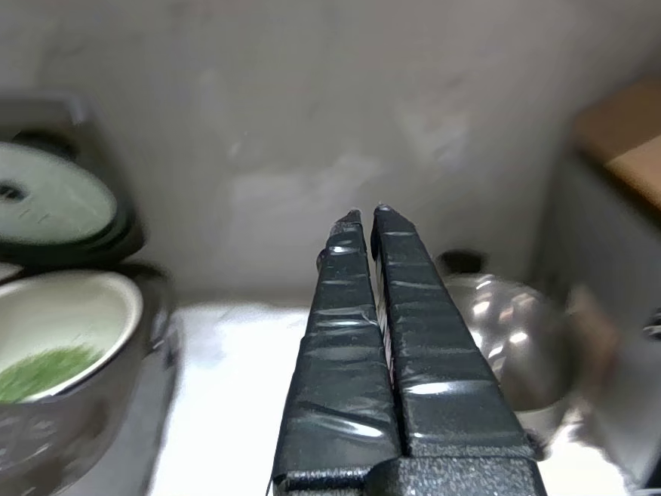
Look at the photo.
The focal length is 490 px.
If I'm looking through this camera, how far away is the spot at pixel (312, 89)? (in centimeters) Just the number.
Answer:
66.6
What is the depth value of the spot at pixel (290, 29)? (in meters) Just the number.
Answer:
0.628
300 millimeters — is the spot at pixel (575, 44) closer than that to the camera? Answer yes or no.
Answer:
No.
